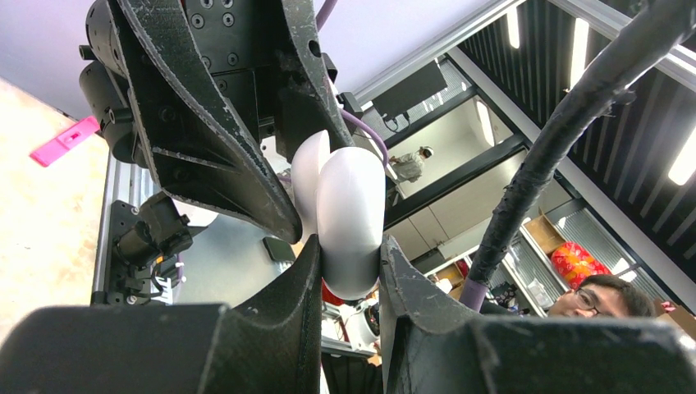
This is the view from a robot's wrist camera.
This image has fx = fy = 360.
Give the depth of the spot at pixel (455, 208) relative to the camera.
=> roughly 4.20 meters
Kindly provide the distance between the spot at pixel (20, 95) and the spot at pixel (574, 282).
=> roughly 3.48 meters
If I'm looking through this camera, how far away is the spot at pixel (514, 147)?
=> roughly 4.12 meters
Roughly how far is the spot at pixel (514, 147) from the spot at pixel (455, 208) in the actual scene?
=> roughly 0.97 meters
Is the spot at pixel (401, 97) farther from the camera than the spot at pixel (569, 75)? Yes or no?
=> no
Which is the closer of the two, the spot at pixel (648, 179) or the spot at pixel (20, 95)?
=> the spot at pixel (20, 95)
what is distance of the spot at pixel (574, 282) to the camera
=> roughly 2.94 meters
